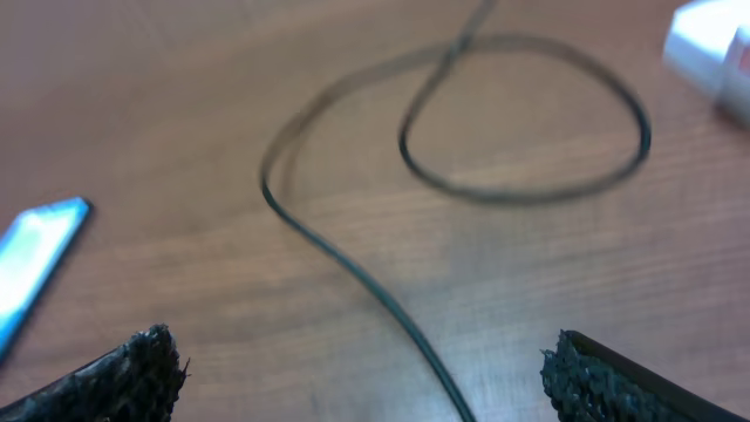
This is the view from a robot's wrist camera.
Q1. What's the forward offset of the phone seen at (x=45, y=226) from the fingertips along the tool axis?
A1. 21.1 cm

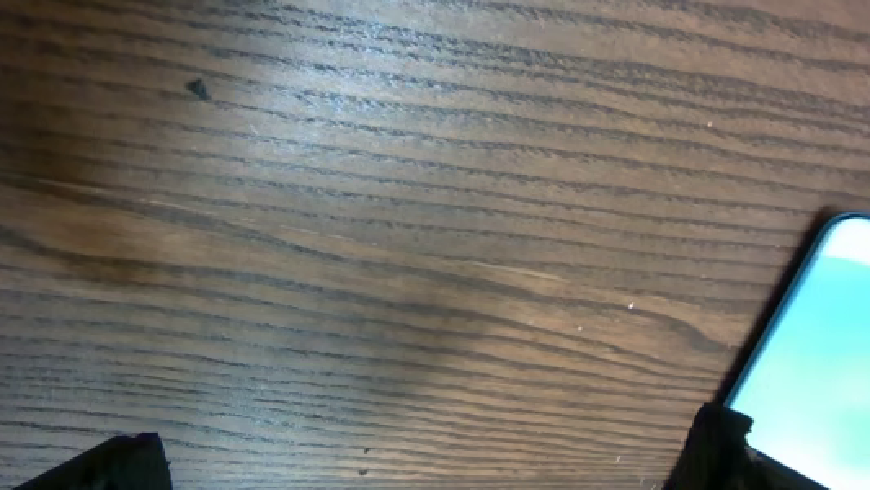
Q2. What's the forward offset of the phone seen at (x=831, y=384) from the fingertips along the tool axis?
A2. 9.9 cm

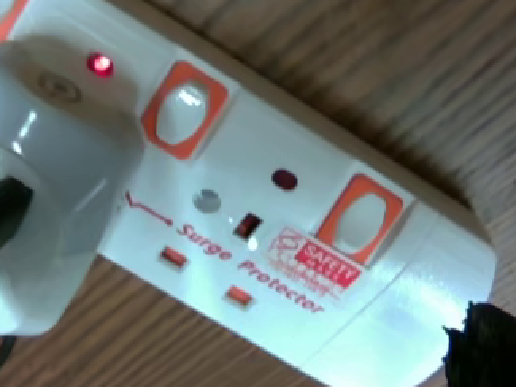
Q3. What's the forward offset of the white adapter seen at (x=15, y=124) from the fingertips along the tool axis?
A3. 2.1 cm

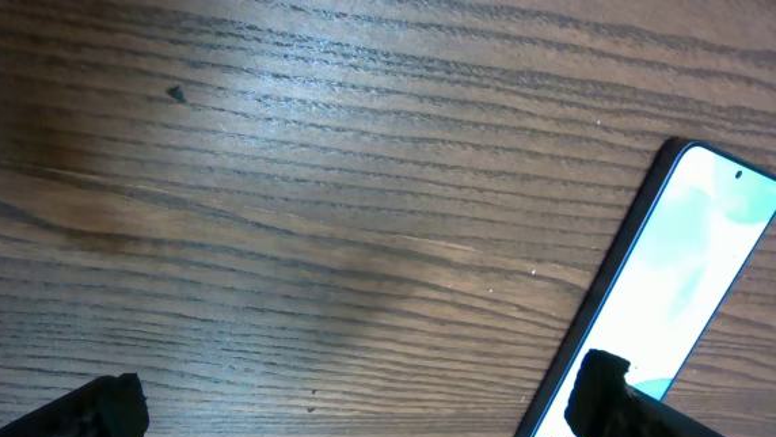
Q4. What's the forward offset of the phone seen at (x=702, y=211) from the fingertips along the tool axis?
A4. 9.4 cm

